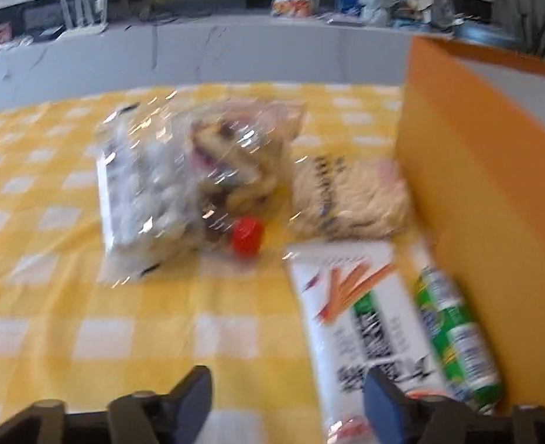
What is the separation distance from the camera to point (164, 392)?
0.591 feet

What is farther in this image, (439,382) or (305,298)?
(305,298)

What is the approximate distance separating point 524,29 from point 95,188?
1934 mm

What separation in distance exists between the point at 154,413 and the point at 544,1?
2331 millimetres

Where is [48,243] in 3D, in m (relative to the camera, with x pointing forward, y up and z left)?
(0.269, -0.011, 0.151)

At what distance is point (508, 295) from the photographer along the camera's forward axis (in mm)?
168

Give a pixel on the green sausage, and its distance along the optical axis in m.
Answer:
[458, 341], 0.179 m

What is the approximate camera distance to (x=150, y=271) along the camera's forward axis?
0.789 ft

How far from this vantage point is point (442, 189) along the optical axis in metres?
0.248

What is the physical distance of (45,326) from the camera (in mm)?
209

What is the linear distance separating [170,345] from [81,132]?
11.93 inches

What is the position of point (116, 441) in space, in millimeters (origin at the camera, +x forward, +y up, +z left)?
(70, -40, 30)

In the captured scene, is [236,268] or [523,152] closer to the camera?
[523,152]

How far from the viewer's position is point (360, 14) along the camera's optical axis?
1.674 m

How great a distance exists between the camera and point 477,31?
1406 mm

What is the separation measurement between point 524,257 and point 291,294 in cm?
12.2

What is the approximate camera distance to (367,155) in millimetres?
373
